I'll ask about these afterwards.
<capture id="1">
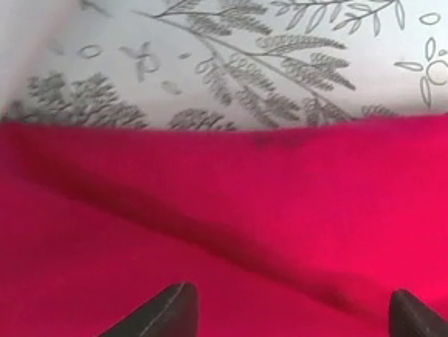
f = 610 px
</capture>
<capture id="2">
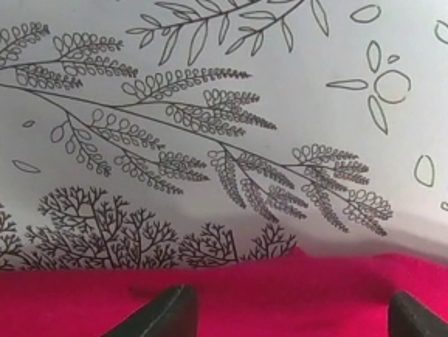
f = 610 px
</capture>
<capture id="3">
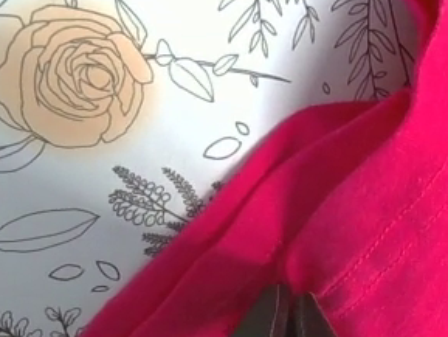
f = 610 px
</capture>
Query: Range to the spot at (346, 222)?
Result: 147 mm.
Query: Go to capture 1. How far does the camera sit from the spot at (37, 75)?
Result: 219 mm.
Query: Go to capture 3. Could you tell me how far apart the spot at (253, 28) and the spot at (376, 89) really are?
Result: 38 mm.
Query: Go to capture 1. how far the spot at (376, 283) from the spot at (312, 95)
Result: 69 mm.
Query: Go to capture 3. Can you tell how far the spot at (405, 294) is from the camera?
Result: 165 mm.
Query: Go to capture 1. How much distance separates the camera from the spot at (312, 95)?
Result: 209 mm.
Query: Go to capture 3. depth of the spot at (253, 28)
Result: 129 mm.
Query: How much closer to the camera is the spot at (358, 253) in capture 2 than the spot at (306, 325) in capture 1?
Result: 41 mm.
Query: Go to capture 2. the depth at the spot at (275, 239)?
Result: 161 mm.
